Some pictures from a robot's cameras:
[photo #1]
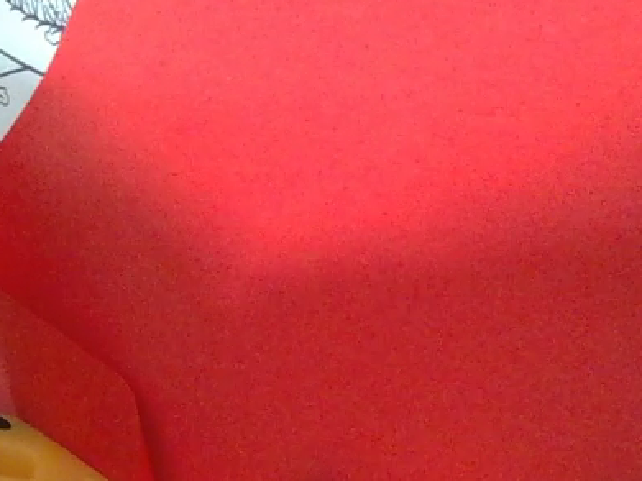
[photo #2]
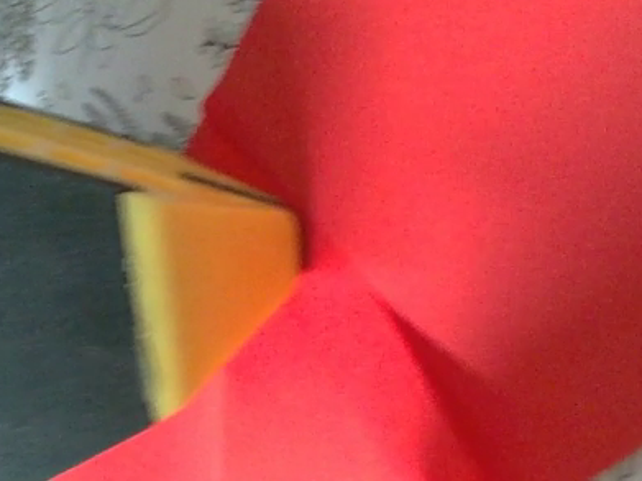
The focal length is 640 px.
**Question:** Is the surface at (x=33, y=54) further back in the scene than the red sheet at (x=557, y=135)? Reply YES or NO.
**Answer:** YES.

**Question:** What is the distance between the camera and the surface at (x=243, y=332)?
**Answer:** 10.7cm.

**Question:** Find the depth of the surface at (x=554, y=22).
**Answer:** 9.0cm.

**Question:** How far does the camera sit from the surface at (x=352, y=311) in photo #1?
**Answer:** 8.2cm.

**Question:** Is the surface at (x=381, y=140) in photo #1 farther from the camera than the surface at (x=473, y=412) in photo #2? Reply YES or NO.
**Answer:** NO.

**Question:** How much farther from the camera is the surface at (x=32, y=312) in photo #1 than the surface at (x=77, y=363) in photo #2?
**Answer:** 2.8cm.

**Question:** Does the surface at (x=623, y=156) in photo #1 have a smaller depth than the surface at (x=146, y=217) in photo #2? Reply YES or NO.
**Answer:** YES.

